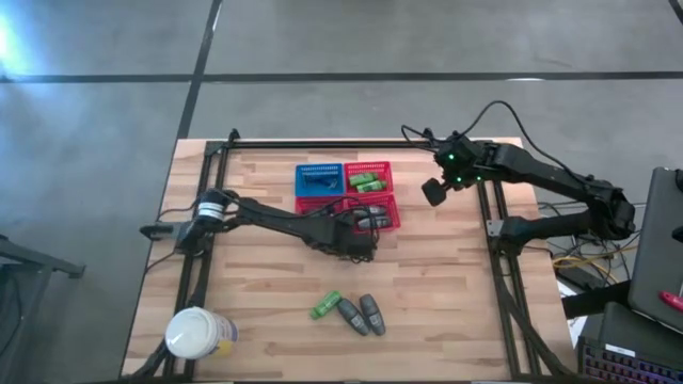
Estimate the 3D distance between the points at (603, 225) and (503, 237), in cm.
26.5
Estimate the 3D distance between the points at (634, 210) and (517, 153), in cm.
25.6
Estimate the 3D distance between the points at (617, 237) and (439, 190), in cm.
36.4
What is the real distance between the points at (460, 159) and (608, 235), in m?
0.33
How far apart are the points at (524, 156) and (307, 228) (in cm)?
47.8
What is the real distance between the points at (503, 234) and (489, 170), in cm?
28.0
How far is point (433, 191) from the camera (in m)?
0.83
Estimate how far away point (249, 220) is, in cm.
68.6
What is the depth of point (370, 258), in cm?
89.9
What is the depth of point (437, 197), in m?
0.83
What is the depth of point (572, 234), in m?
0.78
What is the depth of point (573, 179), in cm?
66.9
